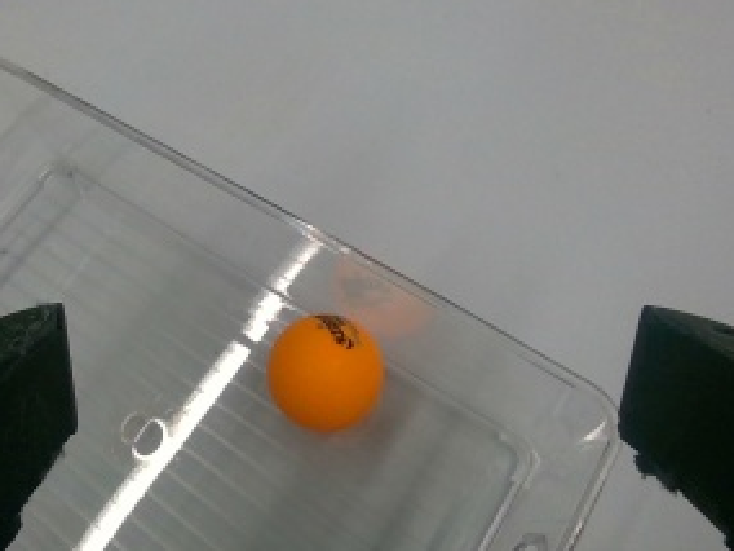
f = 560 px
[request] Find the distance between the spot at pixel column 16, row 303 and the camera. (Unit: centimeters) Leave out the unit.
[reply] 23.6
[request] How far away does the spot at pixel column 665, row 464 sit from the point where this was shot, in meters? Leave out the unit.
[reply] 0.088
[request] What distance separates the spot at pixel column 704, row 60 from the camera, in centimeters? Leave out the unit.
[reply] 27.6
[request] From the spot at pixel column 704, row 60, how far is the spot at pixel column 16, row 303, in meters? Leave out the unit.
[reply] 0.331
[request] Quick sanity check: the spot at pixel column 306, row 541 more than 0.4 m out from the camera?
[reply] No.
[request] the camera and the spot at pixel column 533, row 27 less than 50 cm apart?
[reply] Yes.
